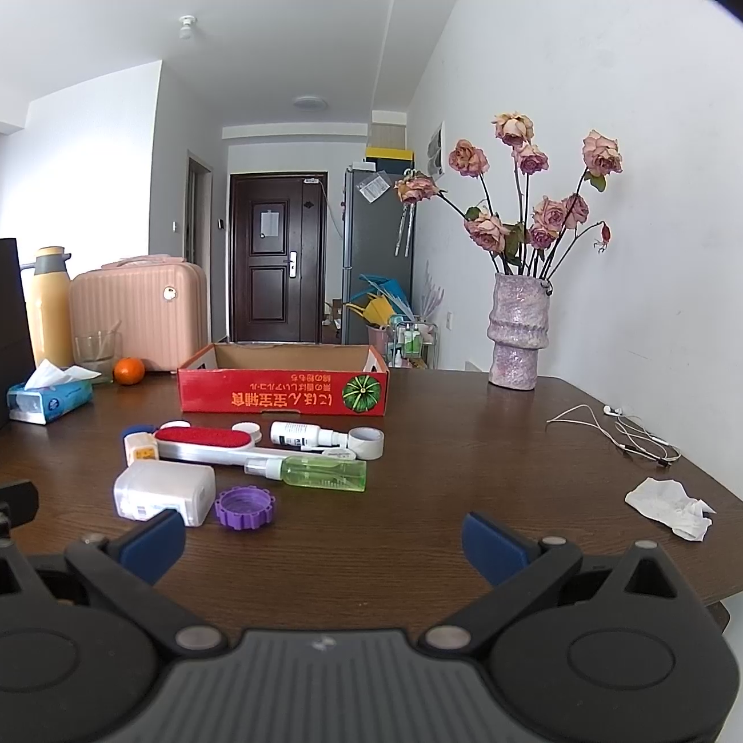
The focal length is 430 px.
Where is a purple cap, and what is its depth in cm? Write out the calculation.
Position in the image: (245, 507)
Edge pixels: (214, 510), (275, 506)
Span in the image = √((275 - 214)² + (510 - 506)²) = 61 px
Real span ≈ 5.7 cm
Depth = focal length · real span / span in the image = 430 · 5.7 / 61 = 40.2 cm
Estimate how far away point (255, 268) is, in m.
5.058
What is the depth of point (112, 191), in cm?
266.5
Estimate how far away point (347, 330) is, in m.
3.570
